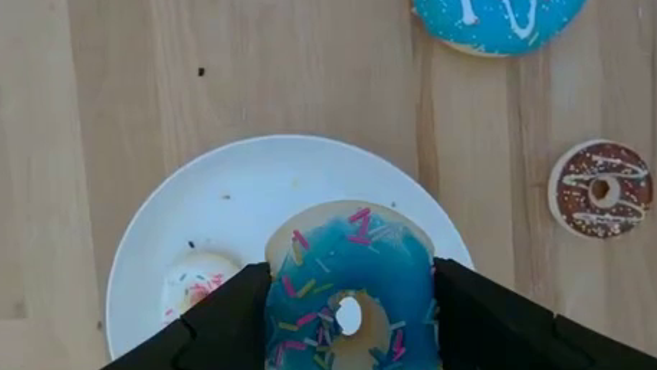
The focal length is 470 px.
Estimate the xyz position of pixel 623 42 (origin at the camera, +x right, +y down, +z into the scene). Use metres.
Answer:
(0.150, -0.072, 0.245)

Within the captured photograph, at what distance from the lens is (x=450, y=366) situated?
93 millimetres

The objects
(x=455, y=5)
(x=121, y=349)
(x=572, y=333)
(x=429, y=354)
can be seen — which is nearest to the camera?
(x=572, y=333)

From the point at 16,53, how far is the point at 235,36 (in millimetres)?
128

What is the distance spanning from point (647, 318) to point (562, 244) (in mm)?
60

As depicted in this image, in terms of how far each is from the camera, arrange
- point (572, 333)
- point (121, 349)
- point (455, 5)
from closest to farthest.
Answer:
point (572, 333) → point (455, 5) → point (121, 349)

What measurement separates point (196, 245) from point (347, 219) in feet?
0.587

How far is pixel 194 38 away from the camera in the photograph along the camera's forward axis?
0.827ft

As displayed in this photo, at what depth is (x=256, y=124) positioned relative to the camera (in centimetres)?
25.4

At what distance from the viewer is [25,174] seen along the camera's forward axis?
26.0 cm

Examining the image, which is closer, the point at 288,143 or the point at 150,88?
the point at 288,143

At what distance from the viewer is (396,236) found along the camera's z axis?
9.5 cm

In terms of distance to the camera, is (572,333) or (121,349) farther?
(121,349)

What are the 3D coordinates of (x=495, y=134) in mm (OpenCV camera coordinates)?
(87, -26, 250)

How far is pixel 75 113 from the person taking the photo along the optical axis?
0.843 feet

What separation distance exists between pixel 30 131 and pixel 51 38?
0.179 feet

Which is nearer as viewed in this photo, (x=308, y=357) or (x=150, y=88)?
(x=308, y=357)

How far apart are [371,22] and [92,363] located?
0.251m

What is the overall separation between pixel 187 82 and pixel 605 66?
0.722ft

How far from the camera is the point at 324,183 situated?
0.823 feet

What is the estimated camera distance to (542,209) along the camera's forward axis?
0.825 feet

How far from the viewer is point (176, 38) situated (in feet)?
0.828

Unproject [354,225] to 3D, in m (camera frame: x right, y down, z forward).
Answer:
(0.005, 0.008, 0.095)
